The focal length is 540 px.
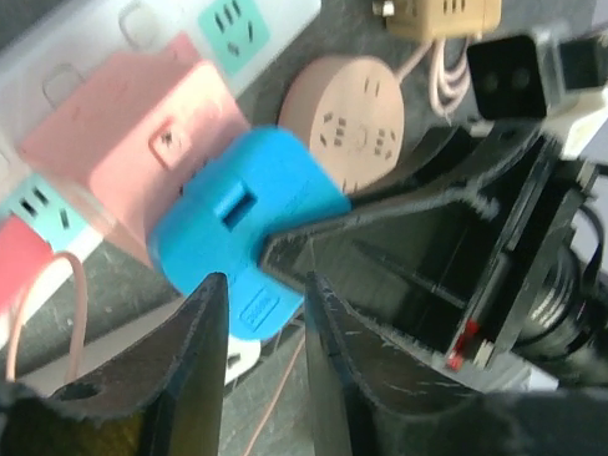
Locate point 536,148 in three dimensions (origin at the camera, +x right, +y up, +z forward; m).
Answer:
(0.088, 0.030, 0.210)

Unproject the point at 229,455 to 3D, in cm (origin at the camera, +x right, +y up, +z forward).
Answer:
(-5.3, -16.1, 38.3)

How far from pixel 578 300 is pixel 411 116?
0.24 metres

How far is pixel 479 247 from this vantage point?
21.0cm

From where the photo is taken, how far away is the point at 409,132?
1.476ft

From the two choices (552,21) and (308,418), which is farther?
(552,21)

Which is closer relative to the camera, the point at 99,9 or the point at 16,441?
the point at 16,441

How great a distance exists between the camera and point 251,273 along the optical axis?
7.31 inches

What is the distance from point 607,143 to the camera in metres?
0.76

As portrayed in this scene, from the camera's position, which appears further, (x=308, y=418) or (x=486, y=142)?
(x=308, y=418)

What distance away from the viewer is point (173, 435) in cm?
6.5

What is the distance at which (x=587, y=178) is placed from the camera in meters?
0.21

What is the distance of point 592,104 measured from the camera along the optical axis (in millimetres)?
239

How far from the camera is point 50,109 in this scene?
198 mm

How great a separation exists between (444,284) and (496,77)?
0.11 m

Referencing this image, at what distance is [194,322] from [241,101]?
223 millimetres

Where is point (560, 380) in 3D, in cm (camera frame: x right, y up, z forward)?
(12.5, -7.5, 27.4)

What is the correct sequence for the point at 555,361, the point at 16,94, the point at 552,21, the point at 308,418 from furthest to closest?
the point at 552,21, the point at 308,418, the point at 555,361, the point at 16,94

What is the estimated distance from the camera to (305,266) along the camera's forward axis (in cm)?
18.6

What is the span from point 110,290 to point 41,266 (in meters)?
0.12

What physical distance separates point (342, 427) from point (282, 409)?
36.2 centimetres

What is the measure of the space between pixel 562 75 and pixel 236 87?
0.15m

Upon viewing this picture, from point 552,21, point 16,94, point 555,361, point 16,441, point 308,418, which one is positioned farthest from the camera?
point 552,21
